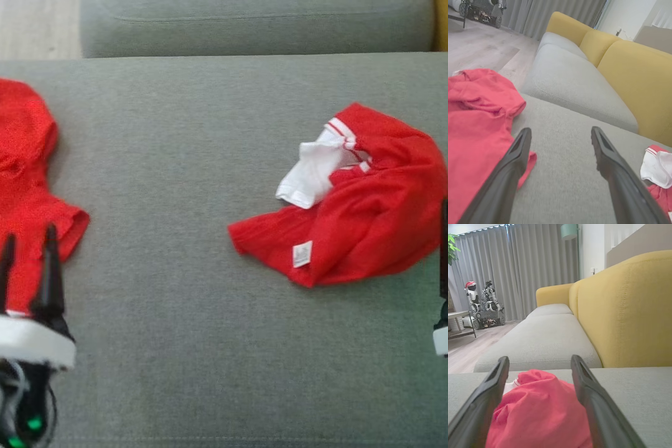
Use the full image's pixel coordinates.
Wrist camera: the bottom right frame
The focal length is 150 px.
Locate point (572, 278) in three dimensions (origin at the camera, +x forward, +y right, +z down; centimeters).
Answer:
(364.4, 26.9, -129.6)

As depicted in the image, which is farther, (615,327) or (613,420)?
(615,327)

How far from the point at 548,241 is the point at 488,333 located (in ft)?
7.771

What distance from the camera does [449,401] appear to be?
31.1 cm

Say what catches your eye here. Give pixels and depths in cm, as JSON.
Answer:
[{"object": "yellow backrest", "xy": [643, 311], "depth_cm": 50.4}]

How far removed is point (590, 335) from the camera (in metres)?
0.902

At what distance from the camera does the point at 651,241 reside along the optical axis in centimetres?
89.4

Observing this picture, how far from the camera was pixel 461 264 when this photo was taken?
11.562 ft

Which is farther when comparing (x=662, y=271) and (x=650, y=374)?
(x=662, y=271)

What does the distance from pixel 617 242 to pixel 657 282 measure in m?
1.421

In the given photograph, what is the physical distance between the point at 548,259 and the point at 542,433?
3849 millimetres

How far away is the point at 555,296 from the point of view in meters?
2.893

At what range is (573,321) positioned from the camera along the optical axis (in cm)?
124.7

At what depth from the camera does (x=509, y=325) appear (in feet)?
10.714

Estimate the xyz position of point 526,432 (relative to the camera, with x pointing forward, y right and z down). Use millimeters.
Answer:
(153, -35, 103)

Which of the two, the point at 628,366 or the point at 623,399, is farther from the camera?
the point at 628,366

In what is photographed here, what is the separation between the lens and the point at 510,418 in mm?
152

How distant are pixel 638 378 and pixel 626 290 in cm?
27.0
